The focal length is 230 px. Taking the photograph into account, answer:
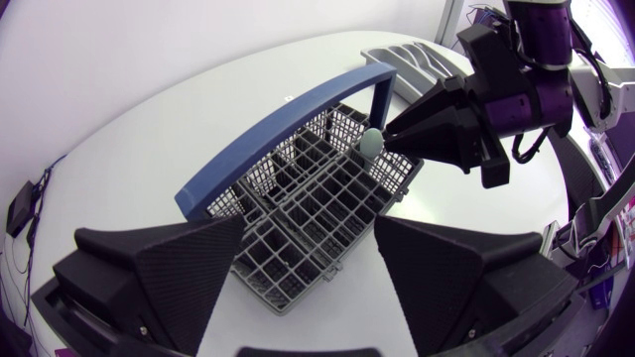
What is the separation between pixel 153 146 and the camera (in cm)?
39.8

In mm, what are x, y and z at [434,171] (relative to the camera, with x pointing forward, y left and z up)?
(366, -231, -17)

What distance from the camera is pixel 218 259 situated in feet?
0.260

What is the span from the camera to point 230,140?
0.405m

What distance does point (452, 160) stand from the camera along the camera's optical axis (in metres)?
0.159

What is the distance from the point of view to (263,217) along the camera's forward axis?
0.626ft

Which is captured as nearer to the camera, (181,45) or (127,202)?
(127,202)

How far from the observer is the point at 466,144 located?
136 mm

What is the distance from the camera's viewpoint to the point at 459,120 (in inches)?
5.37

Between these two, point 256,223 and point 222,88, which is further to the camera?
point 222,88

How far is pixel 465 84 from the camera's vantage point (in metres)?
0.156

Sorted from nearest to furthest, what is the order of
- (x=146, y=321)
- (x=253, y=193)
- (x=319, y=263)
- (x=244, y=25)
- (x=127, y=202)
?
(x=146, y=321), (x=319, y=263), (x=253, y=193), (x=127, y=202), (x=244, y=25)

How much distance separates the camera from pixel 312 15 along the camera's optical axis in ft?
2.078

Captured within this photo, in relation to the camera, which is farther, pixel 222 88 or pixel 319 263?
pixel 222 88

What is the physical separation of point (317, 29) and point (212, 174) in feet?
2.445

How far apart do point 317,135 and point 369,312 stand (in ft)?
0.774

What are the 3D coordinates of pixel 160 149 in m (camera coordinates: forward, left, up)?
(0.393, 0.306, 0.026)

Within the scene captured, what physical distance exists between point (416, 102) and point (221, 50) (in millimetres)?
570

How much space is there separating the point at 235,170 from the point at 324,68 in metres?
0.513

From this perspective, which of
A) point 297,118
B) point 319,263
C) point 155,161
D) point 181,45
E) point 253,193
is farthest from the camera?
point 181,45

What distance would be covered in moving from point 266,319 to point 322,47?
69.9 centimetres

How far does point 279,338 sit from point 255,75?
1.813 feet

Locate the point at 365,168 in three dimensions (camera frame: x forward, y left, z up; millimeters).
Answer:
(232, -61, -7)
